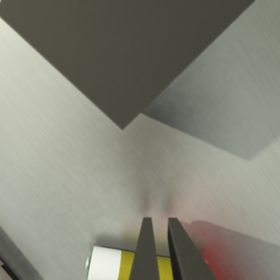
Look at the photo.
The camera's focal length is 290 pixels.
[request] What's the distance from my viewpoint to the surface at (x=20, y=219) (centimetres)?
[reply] 12.5 centimetres
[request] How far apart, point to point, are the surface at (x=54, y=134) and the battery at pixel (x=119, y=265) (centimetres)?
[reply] 5.9 centimetres
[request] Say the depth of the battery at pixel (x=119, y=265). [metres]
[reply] 0.120 metres
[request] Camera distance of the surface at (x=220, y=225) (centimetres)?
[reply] 12.7 centimetres
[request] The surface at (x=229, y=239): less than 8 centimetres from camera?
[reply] No
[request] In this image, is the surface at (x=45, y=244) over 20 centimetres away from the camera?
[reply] No
